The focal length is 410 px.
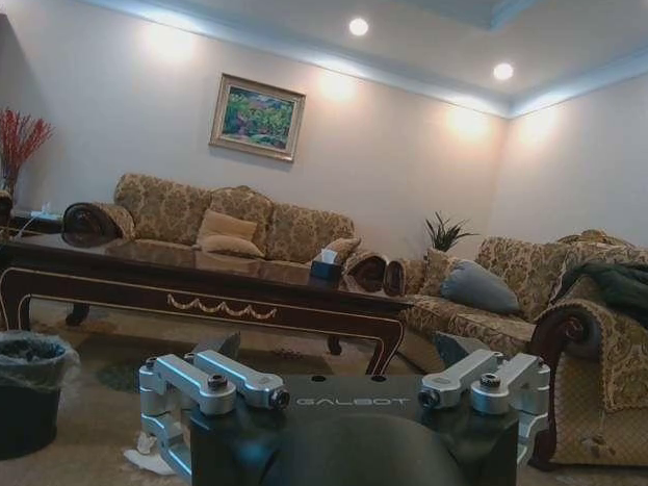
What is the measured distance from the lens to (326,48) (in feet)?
13.130

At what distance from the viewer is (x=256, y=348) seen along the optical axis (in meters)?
2.481

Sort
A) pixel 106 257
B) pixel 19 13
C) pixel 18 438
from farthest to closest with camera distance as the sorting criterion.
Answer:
pixel 19 13, pixel 106 257, pixel 18 438

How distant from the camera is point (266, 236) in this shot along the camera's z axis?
11.987ft

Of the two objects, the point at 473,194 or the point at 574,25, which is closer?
the point at 574,25

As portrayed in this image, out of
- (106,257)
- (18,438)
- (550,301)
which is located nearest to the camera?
(18,438)

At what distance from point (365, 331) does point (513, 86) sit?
351.4 cm

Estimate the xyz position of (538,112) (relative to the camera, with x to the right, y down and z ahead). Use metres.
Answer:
(2.150, -1.304, 4.124)

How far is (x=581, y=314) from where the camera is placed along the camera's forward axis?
58.66 inches

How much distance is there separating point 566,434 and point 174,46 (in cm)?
400.6

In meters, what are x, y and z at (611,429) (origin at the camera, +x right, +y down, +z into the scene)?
(1.055, 0.685, 1.498)

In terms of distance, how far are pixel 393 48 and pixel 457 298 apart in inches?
100.09

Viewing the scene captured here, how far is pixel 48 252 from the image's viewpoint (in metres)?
1.549

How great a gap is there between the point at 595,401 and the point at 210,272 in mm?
1571

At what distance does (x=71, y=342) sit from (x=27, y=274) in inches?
23.20

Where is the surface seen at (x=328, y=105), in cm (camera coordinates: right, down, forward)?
(4.2, -134.9, 404.8)

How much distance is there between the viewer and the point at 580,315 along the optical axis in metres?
1.495

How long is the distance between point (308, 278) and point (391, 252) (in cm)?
226.0

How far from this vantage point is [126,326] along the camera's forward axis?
8.018 feet

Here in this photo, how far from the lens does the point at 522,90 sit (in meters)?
4.247

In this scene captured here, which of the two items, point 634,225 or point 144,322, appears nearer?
point 144,322

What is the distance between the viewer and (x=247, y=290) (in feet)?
5.797

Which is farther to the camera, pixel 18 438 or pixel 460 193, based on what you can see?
pixel 460 193
